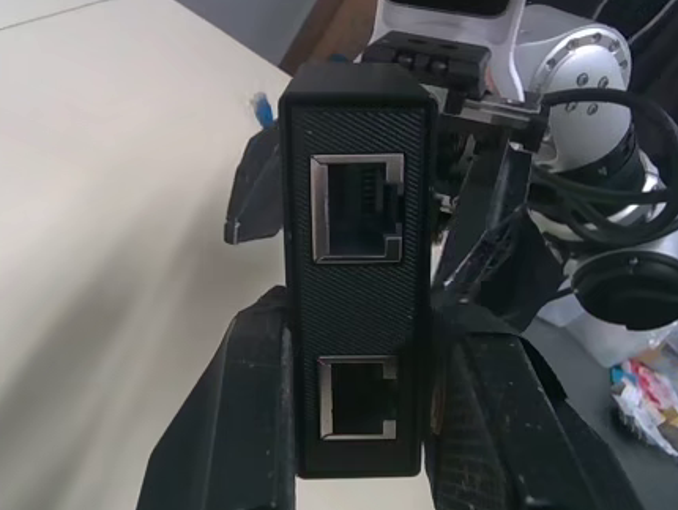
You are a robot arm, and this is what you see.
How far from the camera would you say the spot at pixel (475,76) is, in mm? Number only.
191
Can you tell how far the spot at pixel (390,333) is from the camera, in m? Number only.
0.089
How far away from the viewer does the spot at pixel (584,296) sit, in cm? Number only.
36.9
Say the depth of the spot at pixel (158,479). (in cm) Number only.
6.2
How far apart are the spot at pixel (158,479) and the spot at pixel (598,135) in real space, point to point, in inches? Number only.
11.4
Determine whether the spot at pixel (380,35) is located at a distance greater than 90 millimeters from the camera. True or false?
True.
